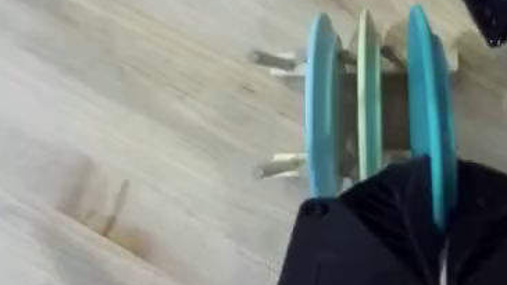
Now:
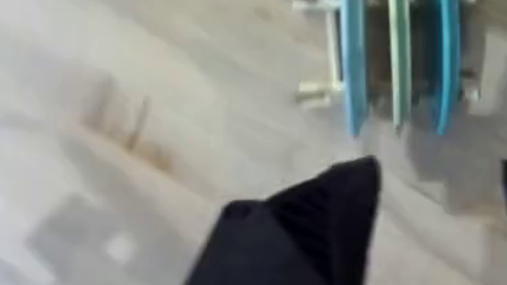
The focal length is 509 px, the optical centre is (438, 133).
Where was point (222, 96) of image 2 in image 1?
[205, 176]
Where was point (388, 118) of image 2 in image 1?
hidden
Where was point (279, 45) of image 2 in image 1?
[264, 121]
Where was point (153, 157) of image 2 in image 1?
[130, 244]
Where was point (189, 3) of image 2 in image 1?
[173, 82]
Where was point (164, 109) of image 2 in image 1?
[144, 191]
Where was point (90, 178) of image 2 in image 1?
[64, 267]
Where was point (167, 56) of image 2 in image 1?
[148, 136]
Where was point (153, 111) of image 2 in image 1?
[132, 194]
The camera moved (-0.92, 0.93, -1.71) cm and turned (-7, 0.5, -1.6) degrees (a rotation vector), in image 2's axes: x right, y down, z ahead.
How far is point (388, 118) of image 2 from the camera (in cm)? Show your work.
Same point in image 1: hidden, so can't triangulate
Depth ~ 37.3 cm
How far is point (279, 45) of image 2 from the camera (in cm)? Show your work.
Same point in image 1: (264, 121)
Lens distortion: small
With the camera's turn undone = (264, 121) rotated by (7, -0.5, 1.6) degrees = (258, 53)
Disparity in x = 258 - 279 = -21 px
Pixels from centre = 258 - 438 = -180 px
Depth = (focal length * move right - pixels from centre * move ahead) / disparity = (509 * (-0.92) - (-180) * (-1.71)) / (-21) = (-468.28 - 307.8) / (-21) = -776.08 / (-21) = 37.0 cm
